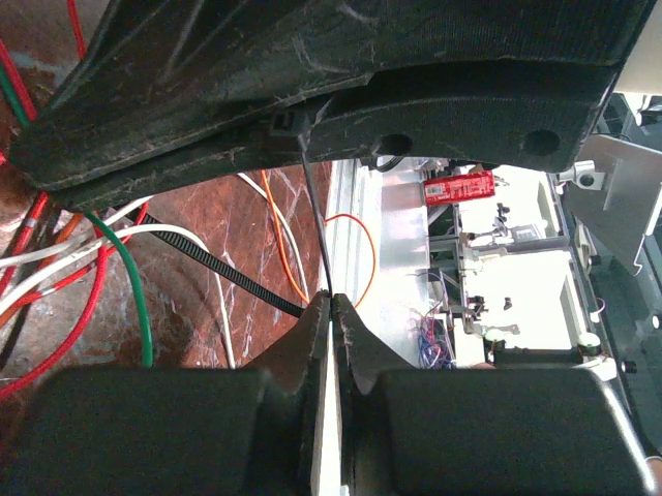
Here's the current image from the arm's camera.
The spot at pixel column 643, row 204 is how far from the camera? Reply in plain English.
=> Along the camera's viewing axis, the spot at pixel column 643, row 204 is 0.621 m out.
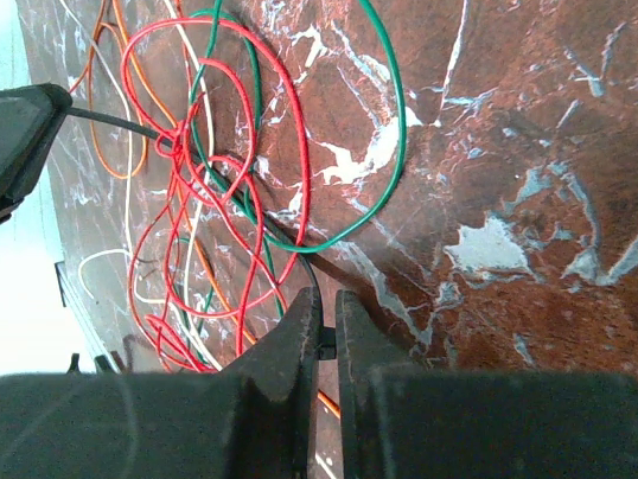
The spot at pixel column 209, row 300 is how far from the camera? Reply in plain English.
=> Along the camera's viewing axis, the spot at pixel column 209, row 300 is 0.247 m out.
